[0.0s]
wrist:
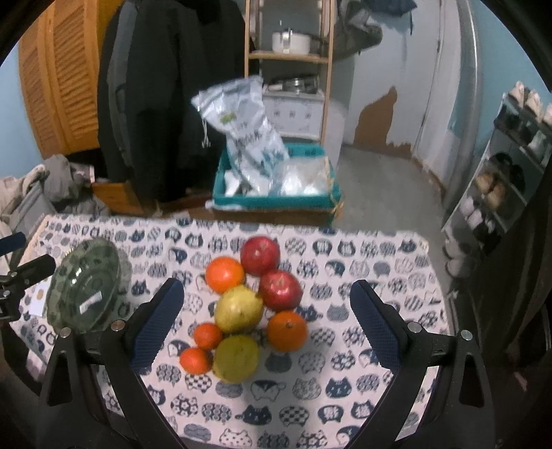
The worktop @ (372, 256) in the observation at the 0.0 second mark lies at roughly 39 centimeters from the camera.
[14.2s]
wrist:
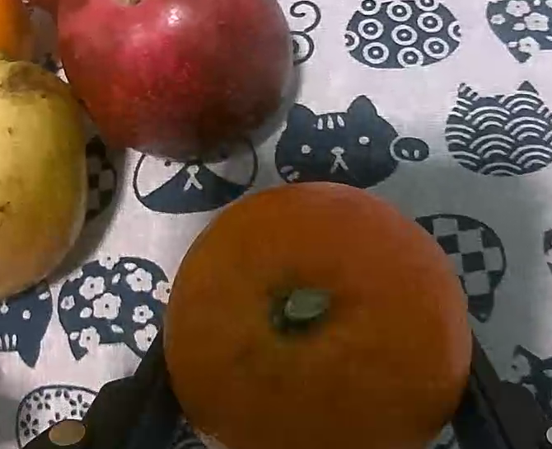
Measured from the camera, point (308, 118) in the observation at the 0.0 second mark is 68 centimeters away.
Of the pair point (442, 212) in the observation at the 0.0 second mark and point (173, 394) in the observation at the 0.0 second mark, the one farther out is point (442, 212) in the observation at the 0.0 second mark.
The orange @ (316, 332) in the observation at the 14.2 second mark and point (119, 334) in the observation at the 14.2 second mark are 10 centimeters apart.
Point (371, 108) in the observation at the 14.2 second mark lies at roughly 16 centimeters from the camera.
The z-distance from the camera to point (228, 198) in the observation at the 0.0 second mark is 55 centimeters.
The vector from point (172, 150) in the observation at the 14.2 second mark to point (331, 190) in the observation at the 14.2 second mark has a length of 6 centimeters.
